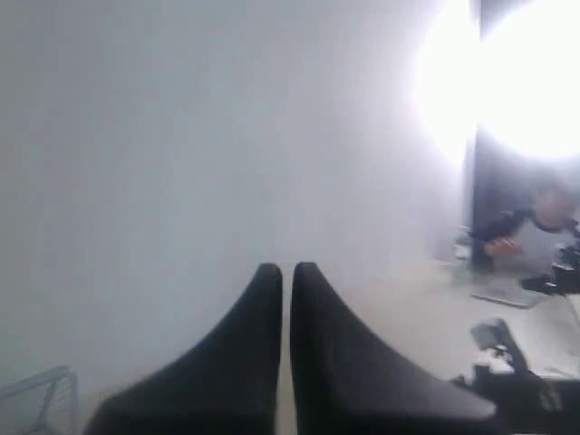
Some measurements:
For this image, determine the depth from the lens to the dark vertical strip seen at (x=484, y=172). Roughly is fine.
76 inches.
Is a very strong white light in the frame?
Yes.
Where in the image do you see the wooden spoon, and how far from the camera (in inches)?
This photo doesn't show any wooden spoon.
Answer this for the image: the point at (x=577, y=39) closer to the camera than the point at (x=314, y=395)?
No.
